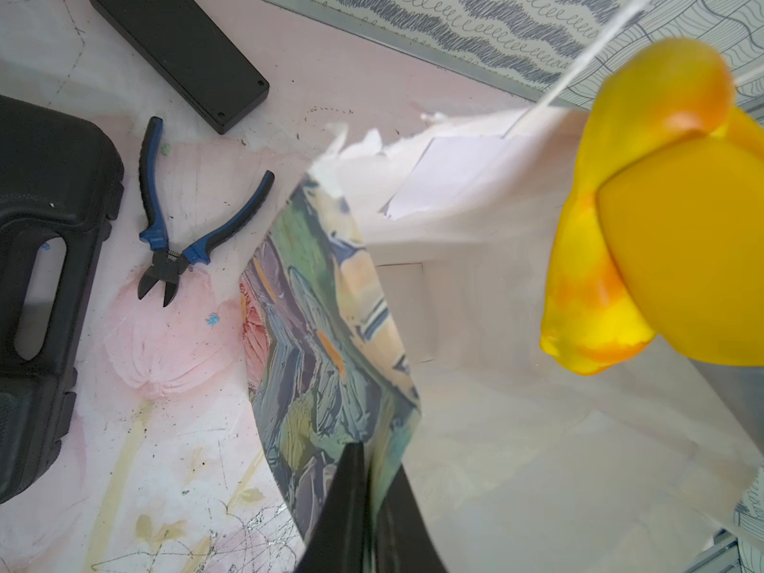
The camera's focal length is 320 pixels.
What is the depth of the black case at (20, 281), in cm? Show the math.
True size ~ 22.5 cm
Edge pixels: (20, 101), (20, 491)
Size in pixels = 491 - 101 = 390 px
Depth = focal length * true size / size in pixels = 320 * 22.5 / 390 = 18.5 cm
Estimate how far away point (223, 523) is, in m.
0.276
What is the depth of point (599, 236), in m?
0.117
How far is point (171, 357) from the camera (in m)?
0.275
